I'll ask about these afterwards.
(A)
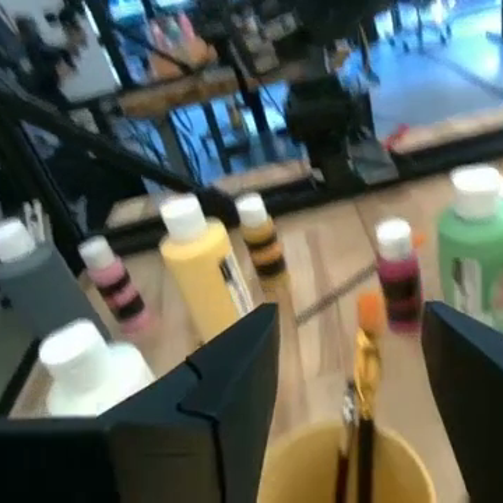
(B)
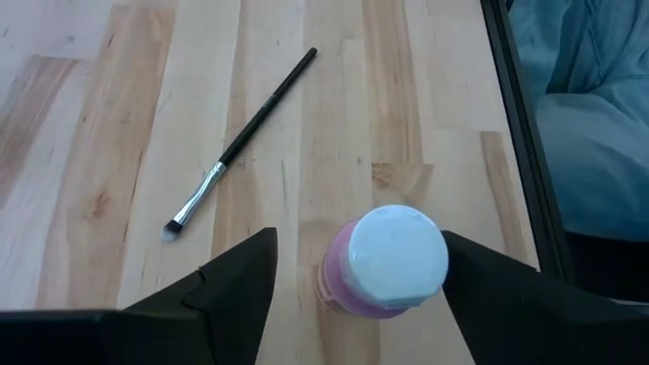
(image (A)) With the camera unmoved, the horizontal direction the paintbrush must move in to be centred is left.
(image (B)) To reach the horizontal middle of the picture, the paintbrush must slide right.
